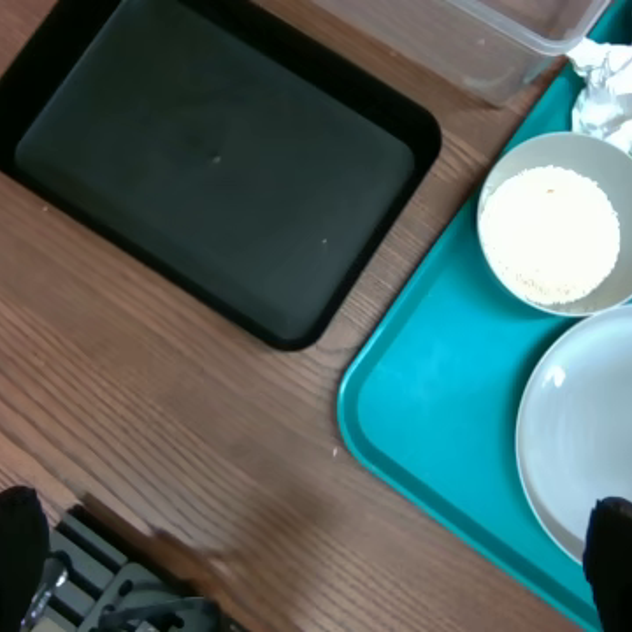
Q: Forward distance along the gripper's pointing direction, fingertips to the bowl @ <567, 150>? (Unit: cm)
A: Roughly 32.0 centimetres.
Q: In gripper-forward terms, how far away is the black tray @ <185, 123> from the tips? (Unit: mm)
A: Roughly 359 millimetres.
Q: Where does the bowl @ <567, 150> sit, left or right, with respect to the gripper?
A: Right.
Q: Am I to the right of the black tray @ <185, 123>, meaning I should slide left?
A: Yes.
